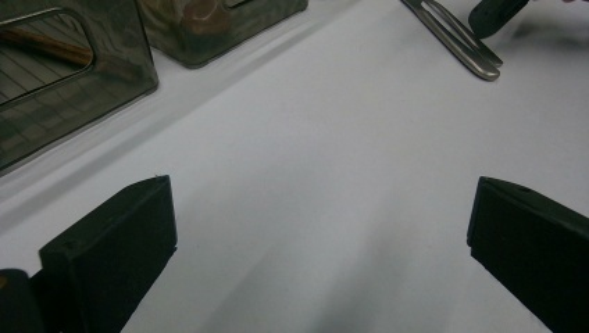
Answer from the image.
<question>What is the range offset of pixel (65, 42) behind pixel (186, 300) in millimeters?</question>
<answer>Approximately 100 millimetres</answer>
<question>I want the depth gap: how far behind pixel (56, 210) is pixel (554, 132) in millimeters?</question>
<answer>Approximately 68 millimetres</answer>
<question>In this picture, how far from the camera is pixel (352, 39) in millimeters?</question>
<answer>Approximately 261 millimetres</answer>
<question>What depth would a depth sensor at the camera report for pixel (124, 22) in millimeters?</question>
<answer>Approximately 159 millimetres</answer>
